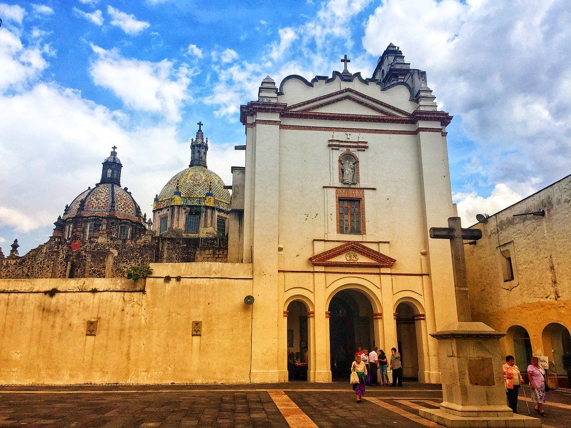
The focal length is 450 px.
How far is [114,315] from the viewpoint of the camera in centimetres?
1712

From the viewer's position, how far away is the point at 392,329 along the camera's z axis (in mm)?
18328

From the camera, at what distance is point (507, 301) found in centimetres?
1867

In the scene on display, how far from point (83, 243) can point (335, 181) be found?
20180 mm

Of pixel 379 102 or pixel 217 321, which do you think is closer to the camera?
pixel 217 321

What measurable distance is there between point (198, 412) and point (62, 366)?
9044 mm

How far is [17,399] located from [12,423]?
13.8 feet

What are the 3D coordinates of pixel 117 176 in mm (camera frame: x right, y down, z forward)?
(-18525, -4161, 49344)

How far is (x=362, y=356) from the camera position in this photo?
14.3 m

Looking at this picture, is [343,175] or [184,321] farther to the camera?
[343,175]

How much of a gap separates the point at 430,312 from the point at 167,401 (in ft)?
38.2

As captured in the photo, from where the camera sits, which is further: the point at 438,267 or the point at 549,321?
the point at 438,267

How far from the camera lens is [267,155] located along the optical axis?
19.7 m

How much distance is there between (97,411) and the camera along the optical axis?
1022cm

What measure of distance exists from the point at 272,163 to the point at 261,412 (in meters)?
11.6

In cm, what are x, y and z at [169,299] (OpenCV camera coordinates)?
(-455, 335, 1748)

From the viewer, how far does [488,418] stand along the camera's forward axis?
852 centimetres

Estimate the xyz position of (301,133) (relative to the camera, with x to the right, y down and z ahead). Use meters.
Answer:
(0.76, -3.74, 20.73)

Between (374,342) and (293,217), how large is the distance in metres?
6.42

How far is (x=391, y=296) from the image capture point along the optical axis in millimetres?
18812

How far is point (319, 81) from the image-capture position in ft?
70.5
